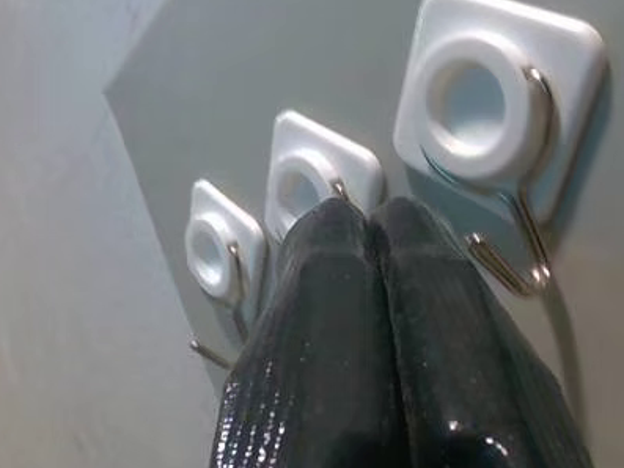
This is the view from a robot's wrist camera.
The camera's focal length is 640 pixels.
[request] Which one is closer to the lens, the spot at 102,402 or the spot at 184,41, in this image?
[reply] the spot at 184,41
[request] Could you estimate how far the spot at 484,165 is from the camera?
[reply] ~121mm
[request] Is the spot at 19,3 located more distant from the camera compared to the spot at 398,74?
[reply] yep
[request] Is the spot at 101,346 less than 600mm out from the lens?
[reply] yep
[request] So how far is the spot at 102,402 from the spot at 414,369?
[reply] ~364mm
